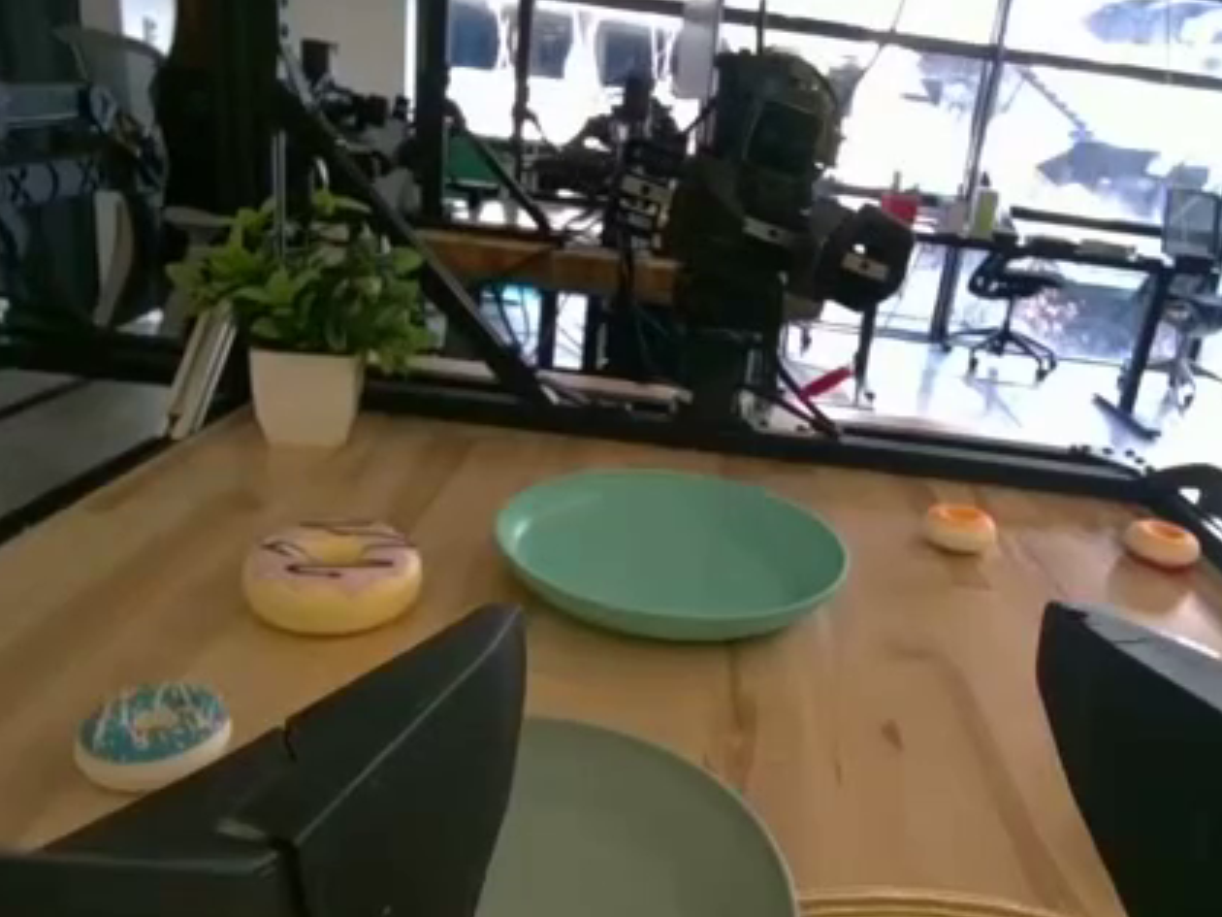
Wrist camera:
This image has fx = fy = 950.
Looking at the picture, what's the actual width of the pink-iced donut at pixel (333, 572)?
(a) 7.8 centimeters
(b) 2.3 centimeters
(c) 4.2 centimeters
(a)
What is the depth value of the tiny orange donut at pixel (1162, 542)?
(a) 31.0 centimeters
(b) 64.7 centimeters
(b)
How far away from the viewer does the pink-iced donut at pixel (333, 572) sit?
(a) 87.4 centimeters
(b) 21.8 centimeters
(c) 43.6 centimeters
(c)
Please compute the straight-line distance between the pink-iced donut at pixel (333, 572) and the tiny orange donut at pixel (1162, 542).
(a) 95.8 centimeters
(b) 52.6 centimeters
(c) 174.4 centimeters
(b)
